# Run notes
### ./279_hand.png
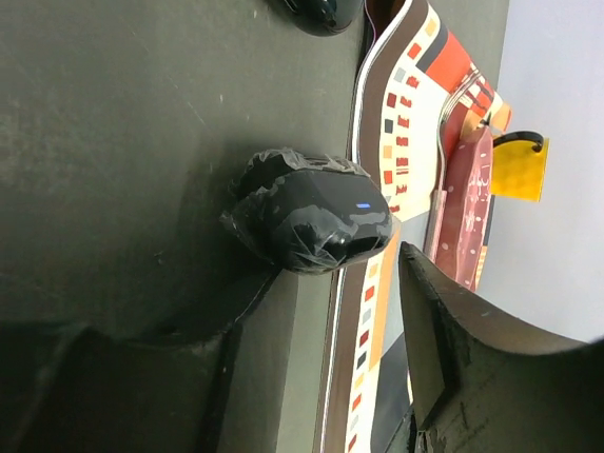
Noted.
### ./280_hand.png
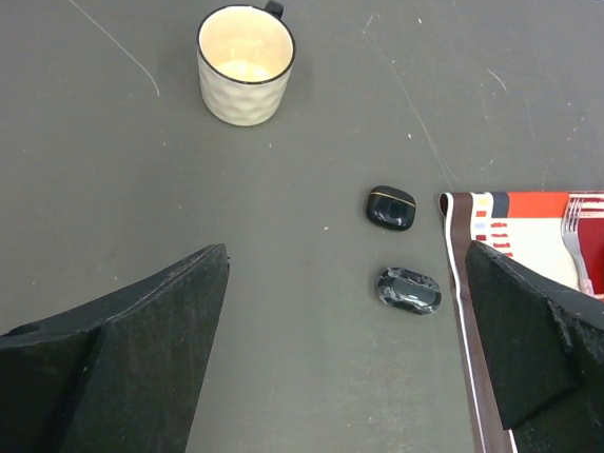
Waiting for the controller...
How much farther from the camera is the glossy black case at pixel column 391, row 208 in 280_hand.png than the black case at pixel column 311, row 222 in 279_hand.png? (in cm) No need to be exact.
33 cm
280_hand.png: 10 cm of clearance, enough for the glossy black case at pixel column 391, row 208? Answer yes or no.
Yes
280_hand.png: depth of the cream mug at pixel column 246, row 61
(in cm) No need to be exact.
Approx. 43 cm
